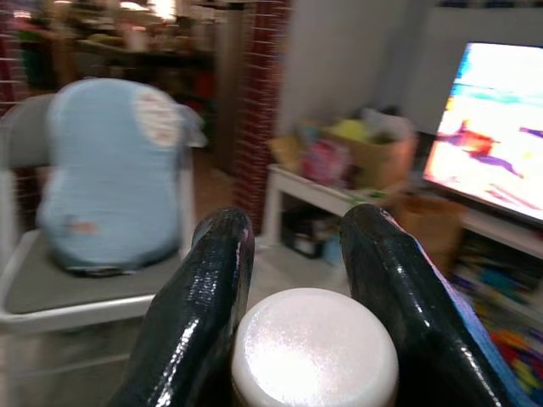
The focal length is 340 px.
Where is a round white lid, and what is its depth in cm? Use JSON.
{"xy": [314, 353], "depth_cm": 6.0}
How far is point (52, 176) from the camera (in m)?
0.792
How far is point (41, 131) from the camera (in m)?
0.830
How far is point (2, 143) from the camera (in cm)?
79.7
